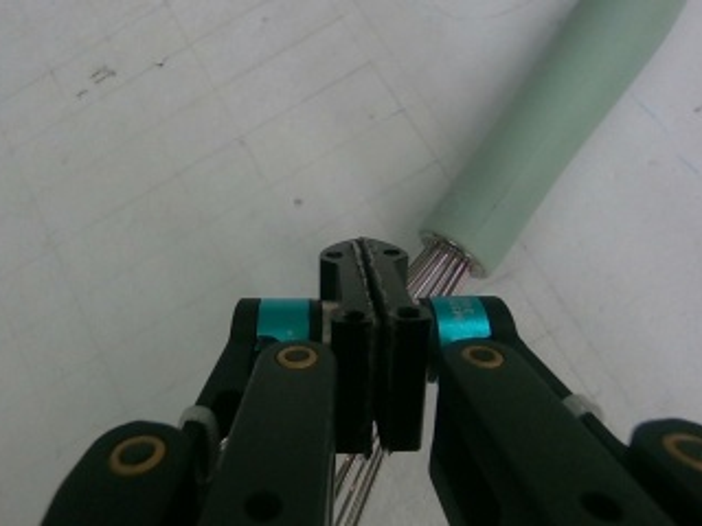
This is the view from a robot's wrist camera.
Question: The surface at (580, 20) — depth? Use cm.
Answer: 14.0

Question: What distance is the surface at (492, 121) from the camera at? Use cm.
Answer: 14.8

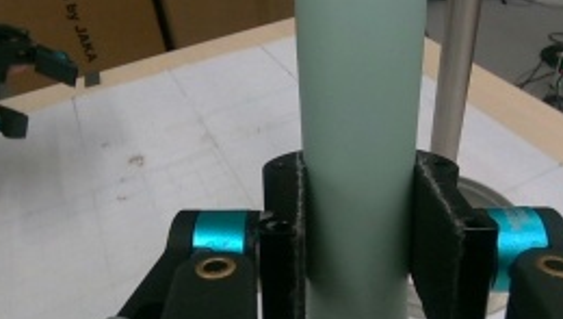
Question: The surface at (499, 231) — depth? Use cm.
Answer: 7.7

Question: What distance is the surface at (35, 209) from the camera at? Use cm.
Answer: 43.7

